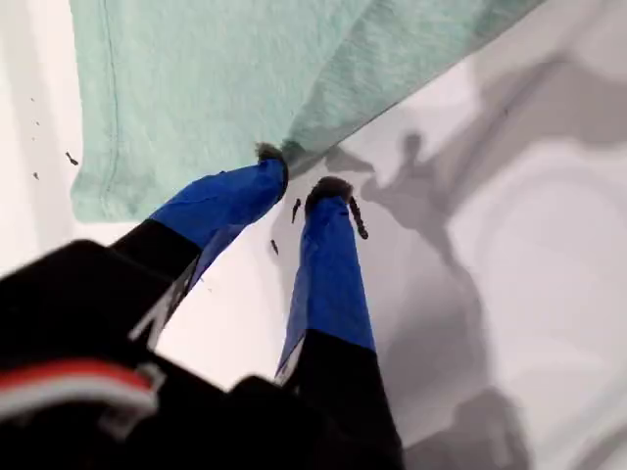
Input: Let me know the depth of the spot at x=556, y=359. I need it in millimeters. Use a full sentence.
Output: Measured from the camera, the spot at x=556, y=359 is 164 millimeters away.
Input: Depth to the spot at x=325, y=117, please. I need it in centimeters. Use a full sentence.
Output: Seen from the camera, the spot at x=325, y=117 lies at a depth of 16.5 centimeters.
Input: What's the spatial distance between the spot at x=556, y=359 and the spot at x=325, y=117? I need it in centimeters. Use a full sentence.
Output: As the crow flies, the spot at x=556, y=359 to the spot at x=325, y=117 is 11.4 centimeters.
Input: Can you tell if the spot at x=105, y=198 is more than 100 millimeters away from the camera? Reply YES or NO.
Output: YES.
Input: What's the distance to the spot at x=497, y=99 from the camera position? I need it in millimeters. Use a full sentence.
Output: In camera coordinates, the spot at x=497, y=99 has a depth of 155 millimeters.
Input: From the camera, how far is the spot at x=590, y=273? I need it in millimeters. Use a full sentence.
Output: Seen from the camera, the spot at x=590, y=273 lies at a depth of 153 millimeters.
